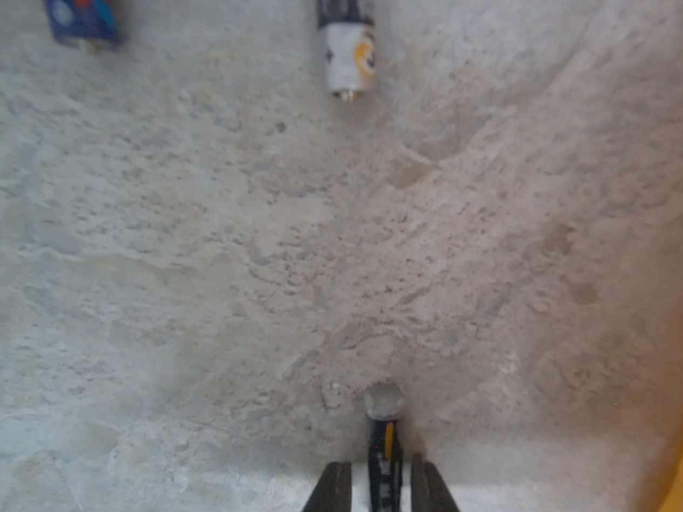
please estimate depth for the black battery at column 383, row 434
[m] 0.083 m or so.
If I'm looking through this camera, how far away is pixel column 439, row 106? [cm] It's roughly 6.6 cm from the lens.
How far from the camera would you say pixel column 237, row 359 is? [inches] About 3.5 in from the camera.
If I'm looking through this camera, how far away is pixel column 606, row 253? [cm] Roughly 6.8 cm from the viewpoint.
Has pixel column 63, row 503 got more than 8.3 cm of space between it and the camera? yes
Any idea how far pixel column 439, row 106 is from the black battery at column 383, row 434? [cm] Best guess: 6.8 cm.
